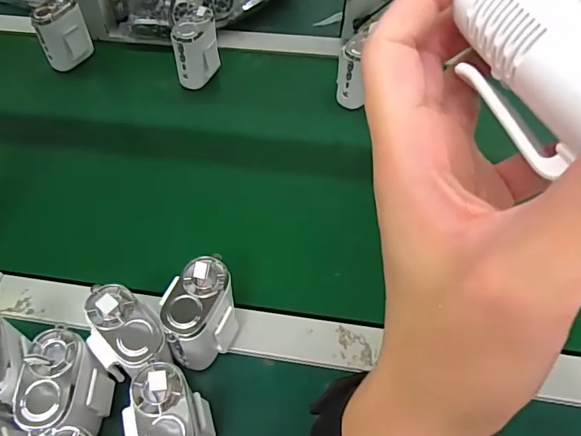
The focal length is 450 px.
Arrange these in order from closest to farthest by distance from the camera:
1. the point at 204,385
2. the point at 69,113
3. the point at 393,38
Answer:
1. the point at 393,38
2. the point at 204,385
3. the point at 69,113

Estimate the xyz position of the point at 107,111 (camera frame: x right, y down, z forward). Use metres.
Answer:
(-0.314, -0.182, 0.739)

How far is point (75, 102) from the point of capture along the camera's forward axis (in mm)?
667

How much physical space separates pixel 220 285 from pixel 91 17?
495 mm

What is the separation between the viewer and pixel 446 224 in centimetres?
13.0

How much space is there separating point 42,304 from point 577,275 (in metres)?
0.441

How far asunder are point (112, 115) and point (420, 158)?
72.5 cm

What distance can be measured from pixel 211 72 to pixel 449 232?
536 mm

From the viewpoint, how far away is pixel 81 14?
1.981ft

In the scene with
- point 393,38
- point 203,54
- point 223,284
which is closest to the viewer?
point 393,38

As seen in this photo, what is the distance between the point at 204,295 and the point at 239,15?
0.489 m

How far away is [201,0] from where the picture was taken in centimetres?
61.3

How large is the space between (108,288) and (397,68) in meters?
0.269

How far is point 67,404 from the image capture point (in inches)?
11.69

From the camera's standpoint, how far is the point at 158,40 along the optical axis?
660 millimetres

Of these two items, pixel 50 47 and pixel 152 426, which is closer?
pixel 152 426

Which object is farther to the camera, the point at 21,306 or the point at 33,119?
the point at 33,119

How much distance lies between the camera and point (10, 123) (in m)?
0.546

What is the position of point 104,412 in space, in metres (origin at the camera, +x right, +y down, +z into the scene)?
(-0.147, 0.152, 0.344)

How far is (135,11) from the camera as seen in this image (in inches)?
25.51

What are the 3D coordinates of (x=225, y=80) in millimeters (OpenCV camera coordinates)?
(-98, -201, 646)

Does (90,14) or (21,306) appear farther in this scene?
(90,14)

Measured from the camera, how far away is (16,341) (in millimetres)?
327
